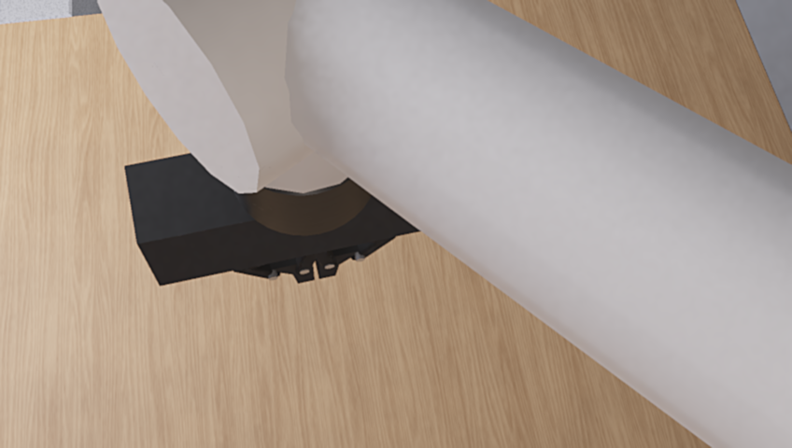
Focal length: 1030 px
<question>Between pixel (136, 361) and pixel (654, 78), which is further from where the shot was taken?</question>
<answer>Pixel (654, 78).</answer>
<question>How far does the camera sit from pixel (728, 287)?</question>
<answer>19.6 cm.</answer>
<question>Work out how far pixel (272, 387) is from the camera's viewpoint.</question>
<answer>Depth: 87.8 cm.</answer>
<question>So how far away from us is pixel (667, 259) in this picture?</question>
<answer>Its depth is about 20.3 cm.</answer>
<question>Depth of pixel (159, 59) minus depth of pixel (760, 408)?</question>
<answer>It's 10.0 cm farther away.</answer>
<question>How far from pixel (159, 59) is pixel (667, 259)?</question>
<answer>Approximately 16.0 cm.</answer>
